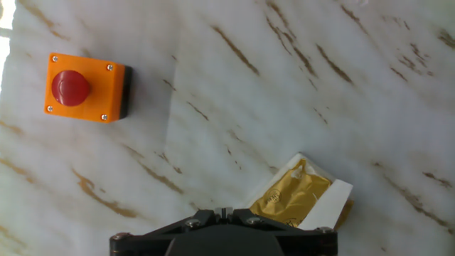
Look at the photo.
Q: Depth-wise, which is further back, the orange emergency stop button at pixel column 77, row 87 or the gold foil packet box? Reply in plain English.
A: The gold foil packet box, I'd say.
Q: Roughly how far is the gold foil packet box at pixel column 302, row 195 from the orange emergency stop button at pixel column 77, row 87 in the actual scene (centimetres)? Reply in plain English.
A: Best guess: 29.5 cm.
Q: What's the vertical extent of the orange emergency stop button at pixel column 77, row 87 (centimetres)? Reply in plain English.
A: I'd say 9.2 cm.
